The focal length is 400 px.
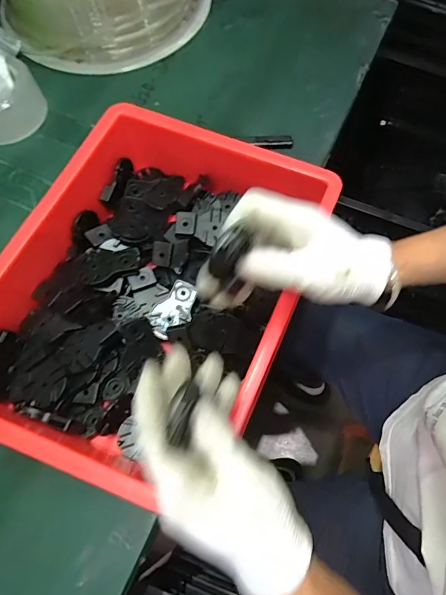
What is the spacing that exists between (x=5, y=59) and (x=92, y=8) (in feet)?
0.459

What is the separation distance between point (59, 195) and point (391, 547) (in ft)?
1.701

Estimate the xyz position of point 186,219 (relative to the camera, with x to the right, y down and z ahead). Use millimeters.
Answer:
(-34, -83, 447)

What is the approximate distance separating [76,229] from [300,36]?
1.451ft

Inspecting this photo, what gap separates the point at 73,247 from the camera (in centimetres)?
45.5

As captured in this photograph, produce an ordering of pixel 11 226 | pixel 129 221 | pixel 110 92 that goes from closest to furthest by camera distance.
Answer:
pixel 129 221, pixel 11 226, pixel 110 92

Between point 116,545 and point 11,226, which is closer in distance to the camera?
point 116,545

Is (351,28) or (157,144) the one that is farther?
(351,28)

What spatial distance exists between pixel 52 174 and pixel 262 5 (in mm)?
405

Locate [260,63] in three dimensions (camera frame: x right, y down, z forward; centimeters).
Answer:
(6.1, -33.6, 59.1)

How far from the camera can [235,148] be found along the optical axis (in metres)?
0.432

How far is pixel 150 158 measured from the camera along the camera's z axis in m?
0.504

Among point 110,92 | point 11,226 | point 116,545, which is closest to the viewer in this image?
point 116,545

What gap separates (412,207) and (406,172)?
0.091m

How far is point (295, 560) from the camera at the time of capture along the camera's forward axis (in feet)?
0.716

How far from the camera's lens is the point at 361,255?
28.2 centimetres

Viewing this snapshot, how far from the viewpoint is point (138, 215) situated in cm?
47.1

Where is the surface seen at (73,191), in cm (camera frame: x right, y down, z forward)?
(-15.3, -11.2, 46.5)

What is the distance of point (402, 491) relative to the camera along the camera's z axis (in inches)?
15.42

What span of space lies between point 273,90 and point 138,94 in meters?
0.187

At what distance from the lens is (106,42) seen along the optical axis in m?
0.622

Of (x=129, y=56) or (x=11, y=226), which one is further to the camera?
(x=129, y=56)

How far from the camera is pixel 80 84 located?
597 mm
